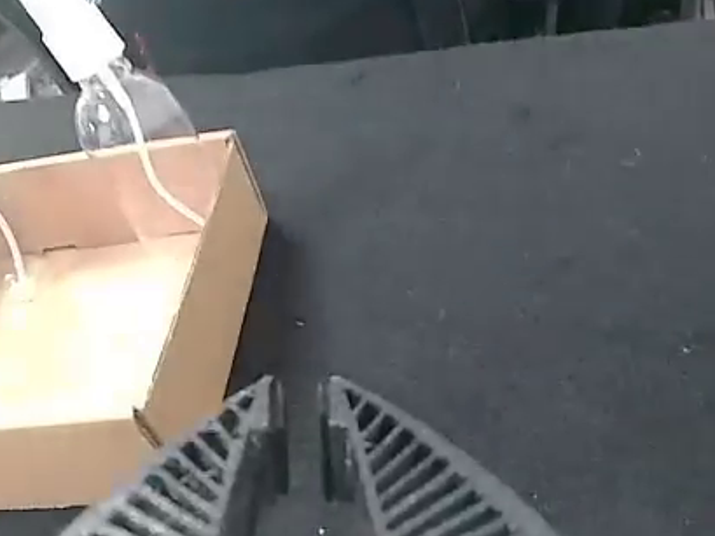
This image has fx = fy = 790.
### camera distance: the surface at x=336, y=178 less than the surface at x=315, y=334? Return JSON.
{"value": false}

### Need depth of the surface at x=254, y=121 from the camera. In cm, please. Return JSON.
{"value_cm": 44.3}

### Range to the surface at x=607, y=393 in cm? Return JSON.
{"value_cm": 26.0}

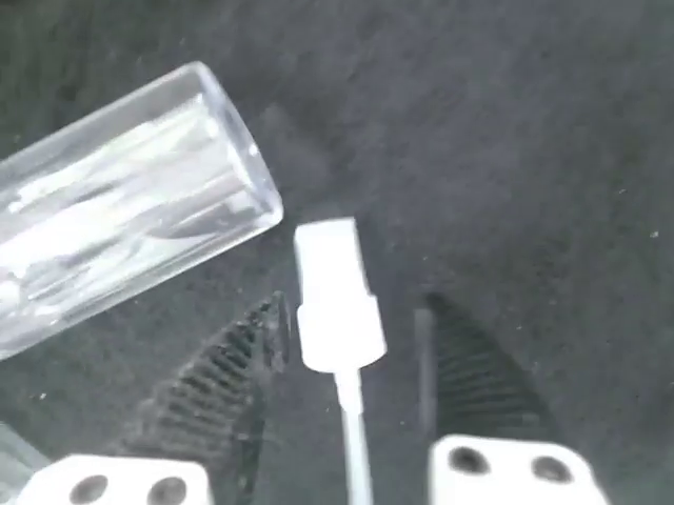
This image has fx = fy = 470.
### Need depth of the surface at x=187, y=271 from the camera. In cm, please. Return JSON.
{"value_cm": 14.7}

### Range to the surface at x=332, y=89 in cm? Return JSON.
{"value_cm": 13.8}

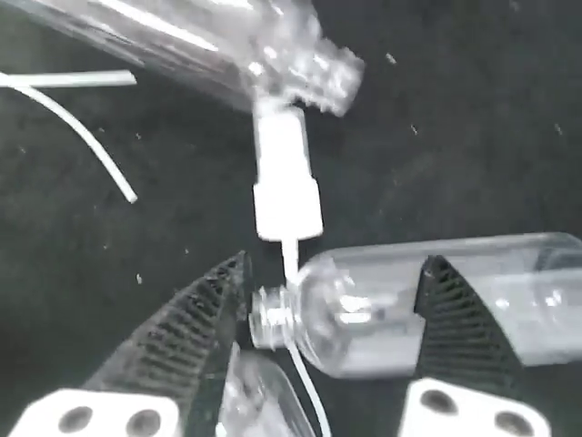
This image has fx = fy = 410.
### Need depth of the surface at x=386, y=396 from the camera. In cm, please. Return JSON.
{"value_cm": 16.9}

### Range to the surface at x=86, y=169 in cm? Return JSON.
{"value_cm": 15.3}

